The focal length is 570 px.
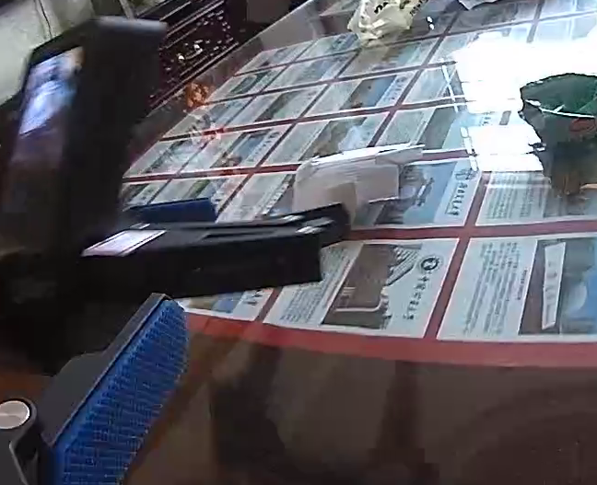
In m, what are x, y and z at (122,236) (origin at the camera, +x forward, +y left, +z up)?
(0.190, 0.061, 0.000)

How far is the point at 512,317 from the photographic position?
248mm

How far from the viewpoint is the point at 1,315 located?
0.525ft

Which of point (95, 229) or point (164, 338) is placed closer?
point (164, 338)

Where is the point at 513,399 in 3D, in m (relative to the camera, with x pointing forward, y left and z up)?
(0.215, -0.084, -0.067)

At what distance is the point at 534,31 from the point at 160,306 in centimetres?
49.9

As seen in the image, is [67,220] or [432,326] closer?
[67,220]

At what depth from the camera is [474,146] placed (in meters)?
0.373

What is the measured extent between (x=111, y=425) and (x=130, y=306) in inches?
3.95

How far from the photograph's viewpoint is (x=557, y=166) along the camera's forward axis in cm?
31.6

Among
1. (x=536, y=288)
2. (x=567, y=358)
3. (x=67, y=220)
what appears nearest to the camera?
(x=67, y=220)

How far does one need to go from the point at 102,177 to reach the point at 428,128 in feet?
0.968

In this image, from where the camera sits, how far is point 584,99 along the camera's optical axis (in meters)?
0.311

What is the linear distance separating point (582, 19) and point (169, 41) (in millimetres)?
1451

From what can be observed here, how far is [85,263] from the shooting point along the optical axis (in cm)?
17.8

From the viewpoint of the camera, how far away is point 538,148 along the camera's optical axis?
338 millimetres

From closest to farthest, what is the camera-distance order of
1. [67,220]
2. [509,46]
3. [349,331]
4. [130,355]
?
[130,355]
[67,220]
[349,331]
[509,46]

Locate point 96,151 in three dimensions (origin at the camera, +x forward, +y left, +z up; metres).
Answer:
(0.183, 0.070, 0.028)

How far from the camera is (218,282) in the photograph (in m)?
0.195

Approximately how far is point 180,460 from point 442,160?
255mm

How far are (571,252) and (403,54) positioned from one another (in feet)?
1.227

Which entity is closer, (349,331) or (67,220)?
(67,220)

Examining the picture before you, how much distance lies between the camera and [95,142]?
0.600 feet
